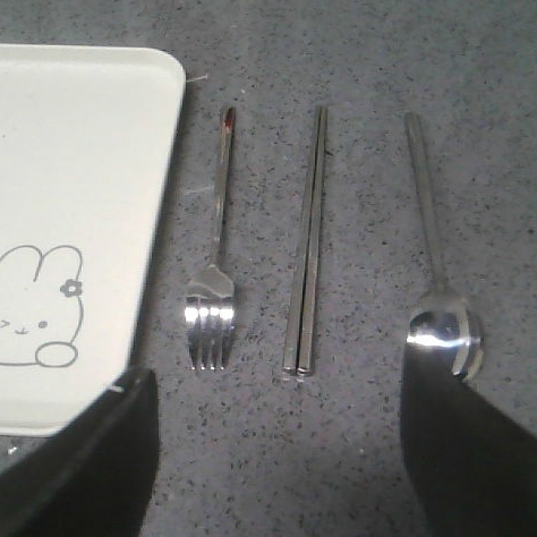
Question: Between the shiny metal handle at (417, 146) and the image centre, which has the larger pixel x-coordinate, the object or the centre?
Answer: the object

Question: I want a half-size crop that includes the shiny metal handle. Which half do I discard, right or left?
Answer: left

